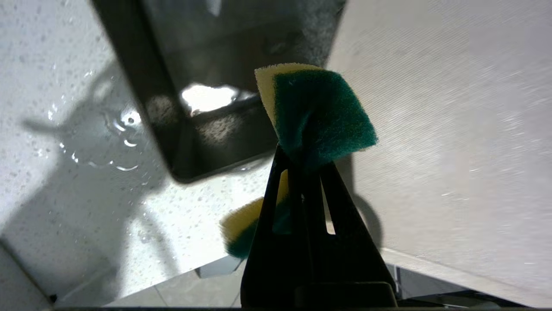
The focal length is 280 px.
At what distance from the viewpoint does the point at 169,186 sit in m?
0.324
